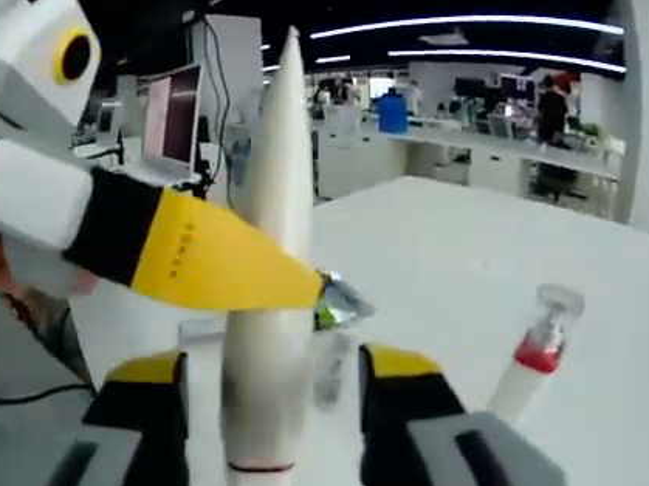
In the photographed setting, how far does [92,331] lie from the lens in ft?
1.170

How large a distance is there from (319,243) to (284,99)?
56.7cm

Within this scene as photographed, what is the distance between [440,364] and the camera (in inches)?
13.69

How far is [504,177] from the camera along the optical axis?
2.044m

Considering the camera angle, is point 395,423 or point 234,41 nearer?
point 395,423

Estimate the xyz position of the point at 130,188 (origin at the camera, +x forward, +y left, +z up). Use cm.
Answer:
(6.6, 4.5, 1.2)

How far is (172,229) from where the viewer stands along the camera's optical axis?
69 mm

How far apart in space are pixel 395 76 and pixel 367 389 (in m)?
6.034

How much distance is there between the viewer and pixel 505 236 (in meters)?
0.677

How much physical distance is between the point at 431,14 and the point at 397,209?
15.281 ft

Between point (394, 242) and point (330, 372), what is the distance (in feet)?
1.327

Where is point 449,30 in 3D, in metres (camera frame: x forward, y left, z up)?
(4.473, -2.366, 3.568)

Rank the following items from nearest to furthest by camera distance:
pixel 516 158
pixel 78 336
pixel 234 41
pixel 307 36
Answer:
1. pixel 78 336
2. pixel 516 158
3. pixel 234 41
4. pixel 307 36

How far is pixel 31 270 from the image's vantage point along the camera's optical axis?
0.212 ft

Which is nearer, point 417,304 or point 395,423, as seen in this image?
point 395,423

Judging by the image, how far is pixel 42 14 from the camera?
62 millimetres

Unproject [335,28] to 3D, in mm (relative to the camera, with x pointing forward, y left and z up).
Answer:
(4560, -306, 3530)

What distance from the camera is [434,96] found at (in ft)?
16.717

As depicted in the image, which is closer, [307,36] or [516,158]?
[516,158]

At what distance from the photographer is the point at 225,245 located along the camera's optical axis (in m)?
0.076

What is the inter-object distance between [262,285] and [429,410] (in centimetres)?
5.7

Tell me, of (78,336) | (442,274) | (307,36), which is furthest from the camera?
(307,36)

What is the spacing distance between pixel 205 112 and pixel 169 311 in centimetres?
436.4
